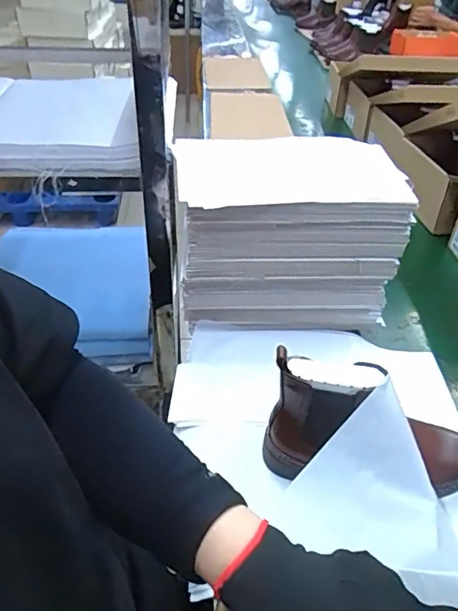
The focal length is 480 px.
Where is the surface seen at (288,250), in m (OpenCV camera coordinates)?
(0.081, -0.075, 0.658)

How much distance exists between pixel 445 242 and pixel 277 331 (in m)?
0.544

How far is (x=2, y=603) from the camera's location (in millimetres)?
214

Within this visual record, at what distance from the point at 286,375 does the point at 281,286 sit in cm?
23.0

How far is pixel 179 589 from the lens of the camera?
47.5 centimetres

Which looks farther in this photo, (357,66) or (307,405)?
(357,66)

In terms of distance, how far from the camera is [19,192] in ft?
2.309

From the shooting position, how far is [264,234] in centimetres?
64.4

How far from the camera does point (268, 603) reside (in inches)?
10.29

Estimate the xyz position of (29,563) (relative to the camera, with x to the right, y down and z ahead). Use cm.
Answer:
(-9.7, 12.6, 23.3)

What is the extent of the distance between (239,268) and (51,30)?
2112 mm

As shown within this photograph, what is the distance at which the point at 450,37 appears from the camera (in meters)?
2.215

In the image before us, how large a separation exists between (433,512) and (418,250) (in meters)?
0.728

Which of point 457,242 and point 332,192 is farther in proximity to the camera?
point 457,242

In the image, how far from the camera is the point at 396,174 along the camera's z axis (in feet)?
2.236

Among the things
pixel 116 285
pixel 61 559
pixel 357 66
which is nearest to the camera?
pixel 61 559

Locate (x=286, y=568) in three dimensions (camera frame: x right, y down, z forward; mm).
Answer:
(34, 153, 277)

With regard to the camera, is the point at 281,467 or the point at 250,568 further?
the point at 281,467

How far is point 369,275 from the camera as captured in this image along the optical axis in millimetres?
687

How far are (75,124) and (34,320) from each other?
2.536 feet

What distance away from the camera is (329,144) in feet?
2.486

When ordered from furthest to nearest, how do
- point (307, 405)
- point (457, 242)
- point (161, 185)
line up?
point (457, 242), point (161, 185), point (307, 405)

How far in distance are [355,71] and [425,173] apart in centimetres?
55.9
